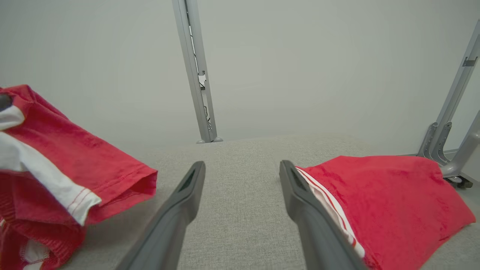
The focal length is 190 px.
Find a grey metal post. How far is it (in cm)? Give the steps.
Pixel: (195, 75)
Edges: (186, 72), (207, 68)
Size in pixels = √((207 - 186)² + (72 - 68)²) = 21 px
Real size ≈ 7.6 cm
Depth = focal length · real size / size in pixels = 190 · 7.6 / 21 = 68.8 cm
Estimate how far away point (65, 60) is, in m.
0.62
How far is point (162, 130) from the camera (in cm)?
74.9
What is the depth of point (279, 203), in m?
0.27
